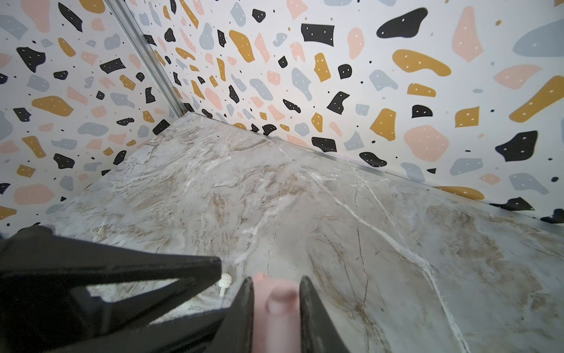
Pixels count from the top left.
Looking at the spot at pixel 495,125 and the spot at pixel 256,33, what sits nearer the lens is the spot at pixel 495,125.
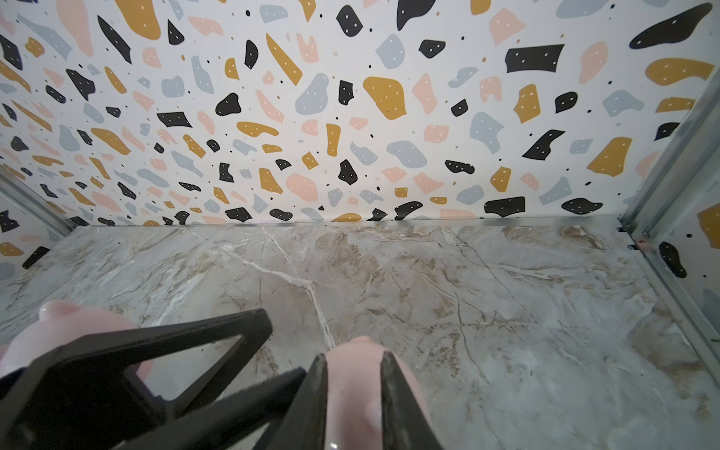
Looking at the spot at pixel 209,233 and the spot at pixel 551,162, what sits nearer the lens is the spot at pixel 551,162.
